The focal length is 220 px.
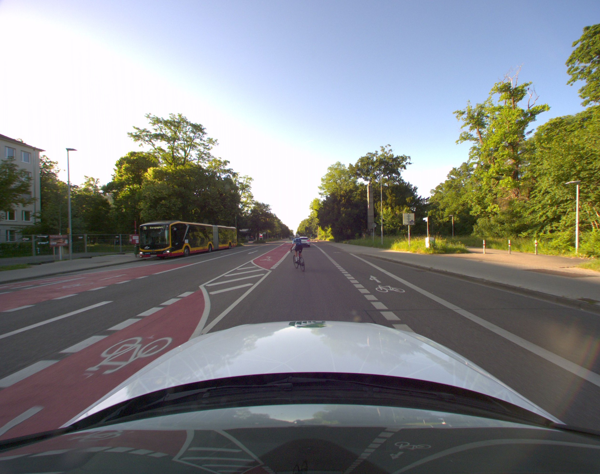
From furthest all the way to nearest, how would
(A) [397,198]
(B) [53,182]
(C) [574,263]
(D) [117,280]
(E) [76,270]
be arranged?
1. (B) [53,182]
2. (A) [397,198]
3. (E) [76,270]
4. (C) [574,263]
5. (D) [117,280]

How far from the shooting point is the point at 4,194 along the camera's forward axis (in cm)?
1175

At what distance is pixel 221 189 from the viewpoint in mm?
36857

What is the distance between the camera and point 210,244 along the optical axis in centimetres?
2618

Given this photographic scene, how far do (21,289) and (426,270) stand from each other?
15.9 metres

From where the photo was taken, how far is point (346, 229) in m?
53.6

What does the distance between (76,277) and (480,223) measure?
44.7m

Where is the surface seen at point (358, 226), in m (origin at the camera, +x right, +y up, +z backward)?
(11.56, 1.88, -48.14)

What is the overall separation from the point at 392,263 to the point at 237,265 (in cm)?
870

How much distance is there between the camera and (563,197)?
1680 cm

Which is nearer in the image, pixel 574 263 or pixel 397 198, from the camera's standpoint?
pixel 574 263

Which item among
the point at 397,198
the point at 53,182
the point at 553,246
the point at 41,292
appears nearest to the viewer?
the point at 41,292

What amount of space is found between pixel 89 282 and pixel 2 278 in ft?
18.8

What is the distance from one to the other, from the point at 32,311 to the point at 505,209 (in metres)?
38.2

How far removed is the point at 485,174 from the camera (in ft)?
93.3

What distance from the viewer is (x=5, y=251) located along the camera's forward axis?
92.1ft

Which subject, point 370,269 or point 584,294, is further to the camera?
point 370,269

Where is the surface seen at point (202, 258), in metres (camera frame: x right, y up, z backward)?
(-7.93, -1.78, -17.44)

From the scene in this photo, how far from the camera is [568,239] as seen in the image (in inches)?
654

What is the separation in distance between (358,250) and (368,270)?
1429 cm

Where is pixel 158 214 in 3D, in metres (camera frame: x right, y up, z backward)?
(-24.62, 3.53, -37.89)

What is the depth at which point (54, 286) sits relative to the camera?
26.5 feet

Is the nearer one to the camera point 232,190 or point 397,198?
point 232,190
